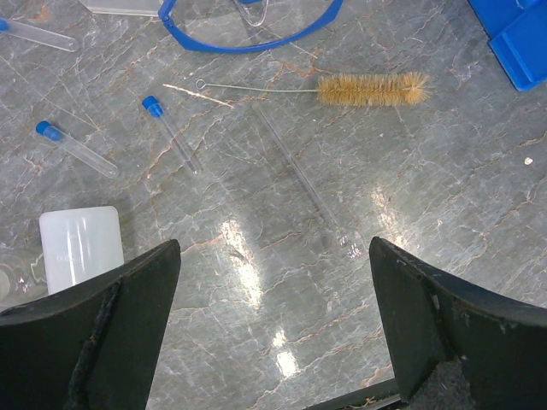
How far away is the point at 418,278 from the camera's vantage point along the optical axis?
0.324ft

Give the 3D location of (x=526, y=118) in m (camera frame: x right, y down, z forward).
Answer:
(0.226, -0.080, 0.302)

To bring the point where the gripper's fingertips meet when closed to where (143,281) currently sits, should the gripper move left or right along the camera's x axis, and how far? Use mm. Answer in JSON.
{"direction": "left", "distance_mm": 43}

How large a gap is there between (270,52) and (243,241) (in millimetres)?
176

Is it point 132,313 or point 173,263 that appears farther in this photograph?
point 173,263

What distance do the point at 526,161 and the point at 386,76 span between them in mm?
150

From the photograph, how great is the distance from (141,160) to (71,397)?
26.7 cm

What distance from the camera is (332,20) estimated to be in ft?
0.956

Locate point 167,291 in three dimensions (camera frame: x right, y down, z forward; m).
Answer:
(-0.044, 0.034, 0.134)

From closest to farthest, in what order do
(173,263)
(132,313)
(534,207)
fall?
(132,313)
(173,263)
(534,207)

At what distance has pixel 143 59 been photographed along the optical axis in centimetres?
31.1

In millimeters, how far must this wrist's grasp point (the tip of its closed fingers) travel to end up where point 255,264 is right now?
168

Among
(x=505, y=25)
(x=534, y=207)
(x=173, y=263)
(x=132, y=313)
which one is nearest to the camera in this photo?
(x=132, y=313)

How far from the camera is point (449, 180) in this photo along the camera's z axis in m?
0.306

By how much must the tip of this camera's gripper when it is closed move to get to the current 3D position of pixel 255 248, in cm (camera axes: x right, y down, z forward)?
(-2.0, 2.0, 16.3)

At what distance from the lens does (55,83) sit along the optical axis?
31.4cm

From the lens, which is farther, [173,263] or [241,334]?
[241,334]

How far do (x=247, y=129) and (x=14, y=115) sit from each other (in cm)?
22.3

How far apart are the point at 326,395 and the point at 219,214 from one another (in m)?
0.199

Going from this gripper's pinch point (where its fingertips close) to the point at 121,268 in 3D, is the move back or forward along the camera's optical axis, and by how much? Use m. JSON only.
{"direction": "back", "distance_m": 0.040}

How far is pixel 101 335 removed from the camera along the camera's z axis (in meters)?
0.084

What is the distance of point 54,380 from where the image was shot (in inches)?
2.65

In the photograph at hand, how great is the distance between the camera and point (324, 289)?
31.2 centimetres

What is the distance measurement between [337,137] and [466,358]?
0.832 feet

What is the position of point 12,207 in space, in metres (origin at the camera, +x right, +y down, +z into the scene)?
(-0.255, 0.002, 0.318)

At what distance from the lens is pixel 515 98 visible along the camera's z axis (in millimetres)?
302
